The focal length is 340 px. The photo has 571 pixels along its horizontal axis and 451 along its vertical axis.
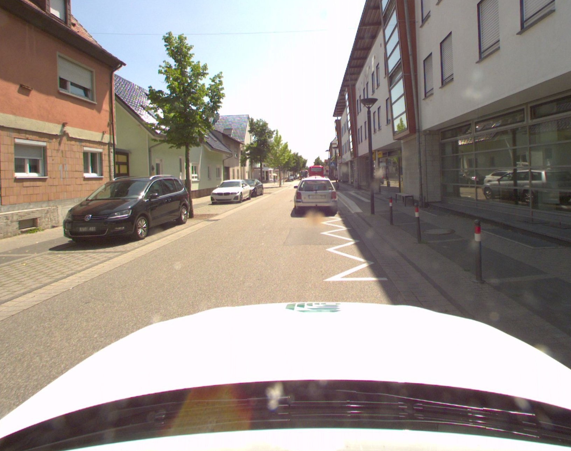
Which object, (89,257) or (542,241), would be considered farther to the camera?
(89,257)

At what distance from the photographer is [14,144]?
1080cm

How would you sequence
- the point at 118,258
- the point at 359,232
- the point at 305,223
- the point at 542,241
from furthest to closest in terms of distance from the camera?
the point at 305,223 > the point at 359,232 > the point at 118,258 > the point at 542,241

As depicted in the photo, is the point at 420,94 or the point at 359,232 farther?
the point at 420,94

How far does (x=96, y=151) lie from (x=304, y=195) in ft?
30.1

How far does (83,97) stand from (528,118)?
15697 millimetres

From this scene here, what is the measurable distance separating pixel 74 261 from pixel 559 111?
11447 millimetres

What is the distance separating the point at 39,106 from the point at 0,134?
173cm

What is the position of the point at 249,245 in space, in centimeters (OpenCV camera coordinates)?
(-76, 41, 783)

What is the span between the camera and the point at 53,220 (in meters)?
12.4

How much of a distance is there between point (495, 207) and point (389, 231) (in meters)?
3.45

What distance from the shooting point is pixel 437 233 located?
26.2 feet

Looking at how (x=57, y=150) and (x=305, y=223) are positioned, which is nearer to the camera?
(x=305, y=223)

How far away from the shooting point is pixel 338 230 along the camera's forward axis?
937 centimetres

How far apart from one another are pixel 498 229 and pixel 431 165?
19.1 ft

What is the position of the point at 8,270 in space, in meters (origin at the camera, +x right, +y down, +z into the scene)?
(-5.05, 0.75, 6.80)

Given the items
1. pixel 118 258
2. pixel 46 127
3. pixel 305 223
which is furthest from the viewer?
pixel 46 127

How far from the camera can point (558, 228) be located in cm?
655

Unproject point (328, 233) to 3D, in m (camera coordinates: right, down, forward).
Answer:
(1.18, 0.19, 9.02)

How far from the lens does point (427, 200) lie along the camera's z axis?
13.0 meters

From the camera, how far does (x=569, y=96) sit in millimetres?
6399

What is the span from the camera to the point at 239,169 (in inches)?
1729

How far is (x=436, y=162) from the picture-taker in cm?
1277
